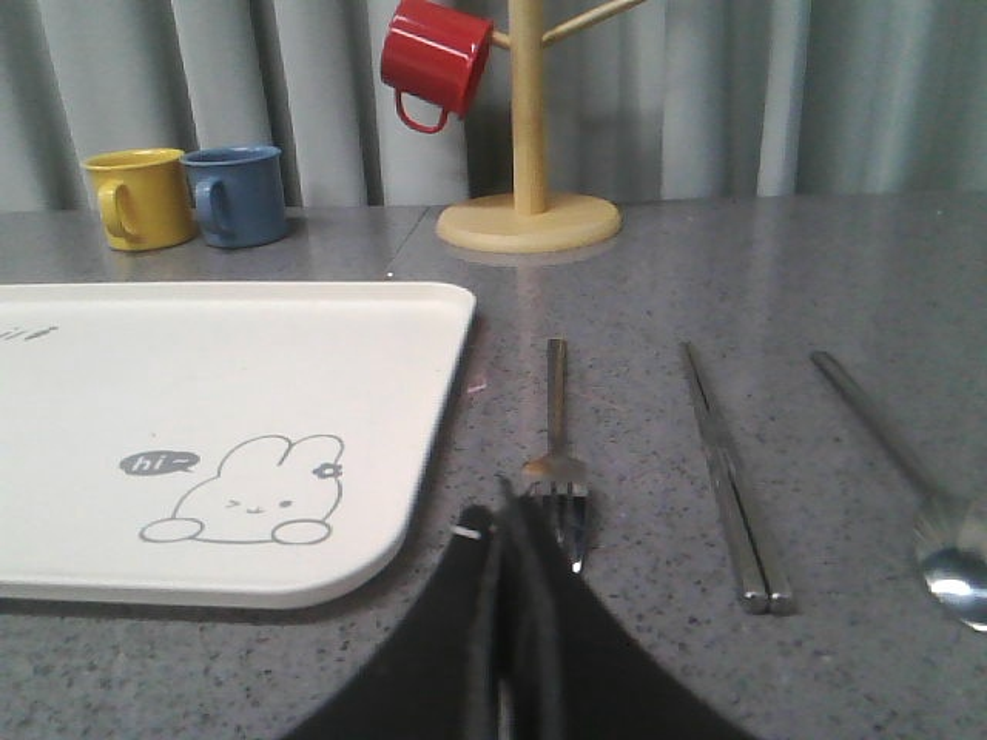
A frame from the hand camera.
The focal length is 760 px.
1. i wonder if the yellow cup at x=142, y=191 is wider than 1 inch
yep
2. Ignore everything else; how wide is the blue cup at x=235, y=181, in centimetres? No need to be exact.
7 centimetres
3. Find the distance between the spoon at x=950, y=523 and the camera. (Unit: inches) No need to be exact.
10 inches
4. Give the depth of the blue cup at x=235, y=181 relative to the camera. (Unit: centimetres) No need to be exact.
58 centimetres
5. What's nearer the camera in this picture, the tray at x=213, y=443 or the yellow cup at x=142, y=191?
the tray
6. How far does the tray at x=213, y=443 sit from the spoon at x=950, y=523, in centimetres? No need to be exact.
28 centimetres
